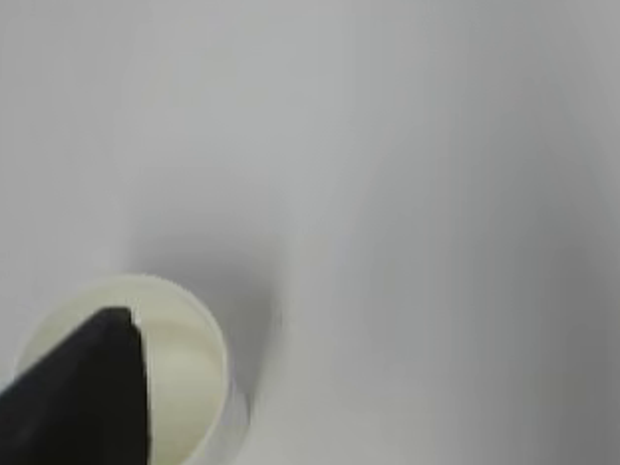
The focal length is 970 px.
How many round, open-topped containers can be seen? There is one round, open-topped container.
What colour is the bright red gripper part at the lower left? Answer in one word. Black
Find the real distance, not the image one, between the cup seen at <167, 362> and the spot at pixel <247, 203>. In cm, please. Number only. 8.0
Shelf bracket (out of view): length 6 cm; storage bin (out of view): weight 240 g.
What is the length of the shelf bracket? 6 cm
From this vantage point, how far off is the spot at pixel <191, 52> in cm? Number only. 47.5
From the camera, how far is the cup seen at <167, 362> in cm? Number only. 40.8
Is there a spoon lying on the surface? No, there is no spoon on the surface.
